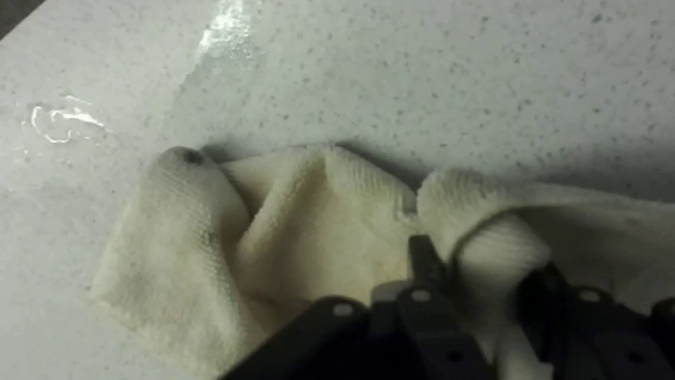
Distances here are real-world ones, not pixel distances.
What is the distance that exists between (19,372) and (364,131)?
0.36 meters

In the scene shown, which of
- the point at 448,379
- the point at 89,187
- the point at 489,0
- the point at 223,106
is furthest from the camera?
the point at 89,187

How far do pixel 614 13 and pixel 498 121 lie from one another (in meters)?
0.05

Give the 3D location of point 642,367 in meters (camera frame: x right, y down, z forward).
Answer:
(0.053, 0.031, 0.091)

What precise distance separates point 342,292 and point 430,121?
0.08m

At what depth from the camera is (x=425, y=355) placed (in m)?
0.10

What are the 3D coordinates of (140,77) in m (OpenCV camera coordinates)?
(-0.091, -0.052, 0.260)

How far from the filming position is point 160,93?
25.7 cm

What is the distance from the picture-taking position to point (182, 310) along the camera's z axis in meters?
0.21

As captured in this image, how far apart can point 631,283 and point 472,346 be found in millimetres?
108

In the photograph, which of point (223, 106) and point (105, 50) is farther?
point (105, 50)

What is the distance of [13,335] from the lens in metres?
0.40

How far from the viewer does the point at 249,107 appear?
237 mm

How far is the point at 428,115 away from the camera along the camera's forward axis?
20.0cm

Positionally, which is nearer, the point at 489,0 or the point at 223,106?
the point at 489,0

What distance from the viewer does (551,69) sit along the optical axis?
0.17m

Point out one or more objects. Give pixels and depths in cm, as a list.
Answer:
- towel (321, 245): 21.8 cm

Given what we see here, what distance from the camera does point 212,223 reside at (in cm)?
20.6
